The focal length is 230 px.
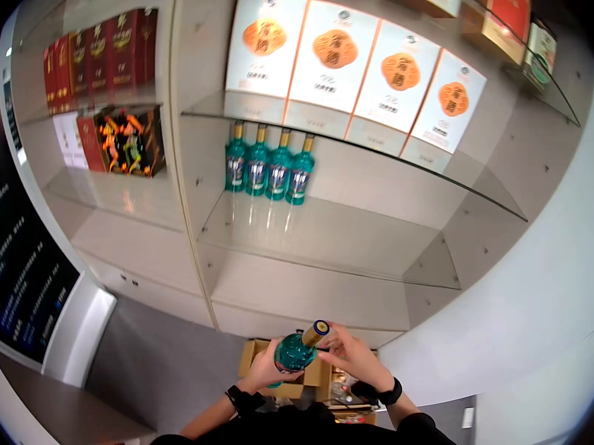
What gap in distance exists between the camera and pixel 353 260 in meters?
1.119

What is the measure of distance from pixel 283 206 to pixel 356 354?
0.665 metres

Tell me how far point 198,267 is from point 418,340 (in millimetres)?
1066

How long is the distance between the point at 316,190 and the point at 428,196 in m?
0.497

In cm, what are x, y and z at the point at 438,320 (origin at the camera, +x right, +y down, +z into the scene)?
(64.9, 44.3, 82.6)

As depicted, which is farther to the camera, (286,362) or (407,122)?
(407,122)

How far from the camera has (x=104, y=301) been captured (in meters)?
1.256

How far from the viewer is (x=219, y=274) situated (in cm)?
97.4

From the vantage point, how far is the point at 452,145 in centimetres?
57.9

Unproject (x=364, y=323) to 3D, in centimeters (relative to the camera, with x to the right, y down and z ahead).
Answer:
(37.3, 54.7, 111.9)

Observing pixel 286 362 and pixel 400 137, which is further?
pixel 400 137

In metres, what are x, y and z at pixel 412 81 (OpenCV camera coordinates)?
(0.310, -0.376, 0.464)

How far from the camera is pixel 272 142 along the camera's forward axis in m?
0.753

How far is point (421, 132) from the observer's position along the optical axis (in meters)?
0.561

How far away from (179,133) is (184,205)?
0.667 ft

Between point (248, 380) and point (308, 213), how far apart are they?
69.5cm

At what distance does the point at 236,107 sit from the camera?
56.6 cm

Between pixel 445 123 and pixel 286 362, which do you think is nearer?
pixel 286 362

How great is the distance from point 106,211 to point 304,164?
1203 mm

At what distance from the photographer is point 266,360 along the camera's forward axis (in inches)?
15.83

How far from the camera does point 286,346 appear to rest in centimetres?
39.6
